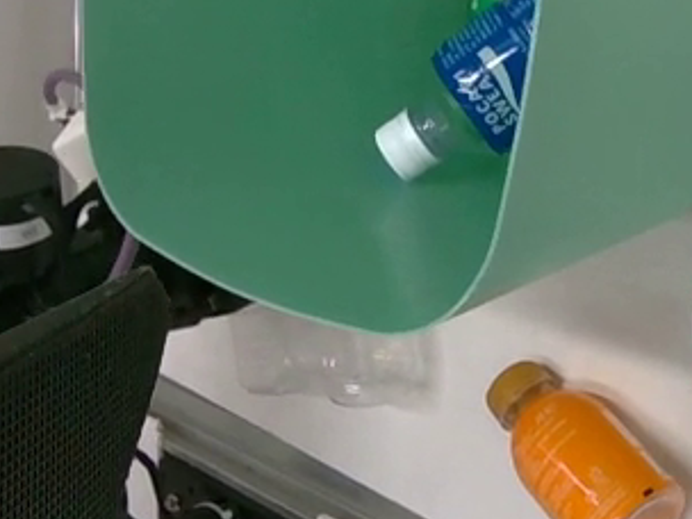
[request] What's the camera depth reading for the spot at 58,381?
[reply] about 0.117 m
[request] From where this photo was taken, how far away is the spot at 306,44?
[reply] about 0.416 m
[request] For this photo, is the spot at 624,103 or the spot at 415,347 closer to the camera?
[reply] the spot at 624,103
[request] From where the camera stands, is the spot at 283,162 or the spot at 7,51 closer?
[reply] the spot at 283,162
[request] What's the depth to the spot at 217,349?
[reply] about 0.778 m
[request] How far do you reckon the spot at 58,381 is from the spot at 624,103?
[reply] about 0.192 m
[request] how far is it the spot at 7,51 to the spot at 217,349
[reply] about 0.368 m
